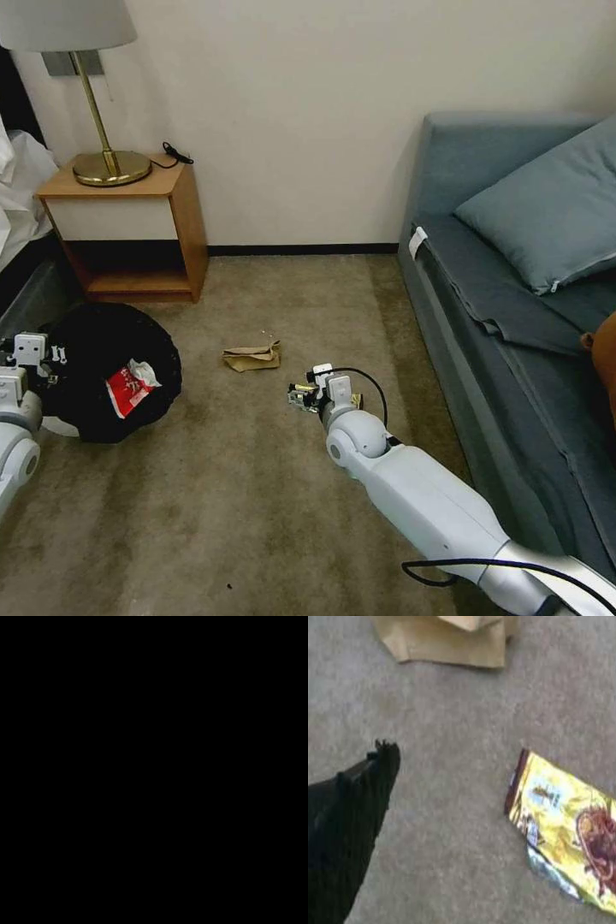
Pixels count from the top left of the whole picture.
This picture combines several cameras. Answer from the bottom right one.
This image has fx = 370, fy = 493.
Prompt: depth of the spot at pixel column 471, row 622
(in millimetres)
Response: Somewhere near 361 millimetres.

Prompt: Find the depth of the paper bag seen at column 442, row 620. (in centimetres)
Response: It's roughly 39.0 centimetres from the lens.

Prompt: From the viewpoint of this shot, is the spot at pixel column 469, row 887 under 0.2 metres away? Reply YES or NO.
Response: NO

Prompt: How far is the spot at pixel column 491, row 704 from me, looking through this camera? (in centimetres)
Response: Looks like 39.6 centimetres.

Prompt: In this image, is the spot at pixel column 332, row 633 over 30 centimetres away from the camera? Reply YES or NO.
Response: YES

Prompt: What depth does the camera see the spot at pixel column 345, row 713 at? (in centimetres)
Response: 41.9 centimetres, roughly.

